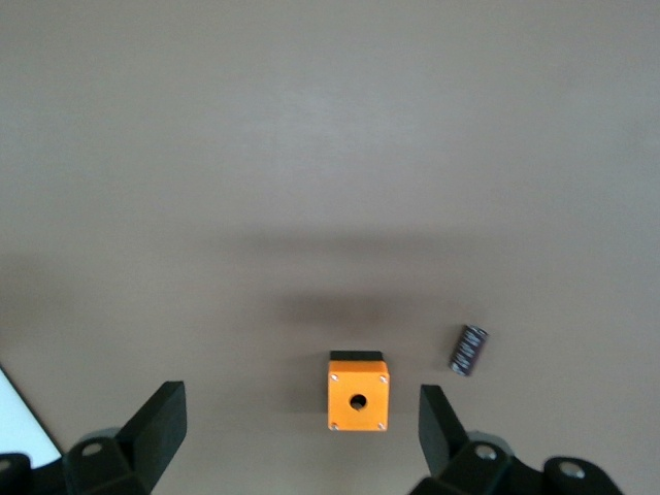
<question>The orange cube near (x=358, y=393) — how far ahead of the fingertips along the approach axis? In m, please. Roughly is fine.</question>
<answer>0.30m.</answer>
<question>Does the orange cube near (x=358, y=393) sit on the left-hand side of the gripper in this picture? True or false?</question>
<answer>False.</answer>
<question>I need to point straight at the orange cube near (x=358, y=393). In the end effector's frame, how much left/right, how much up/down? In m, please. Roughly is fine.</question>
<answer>Right by 0.04m / down by 0.15m.</answer>
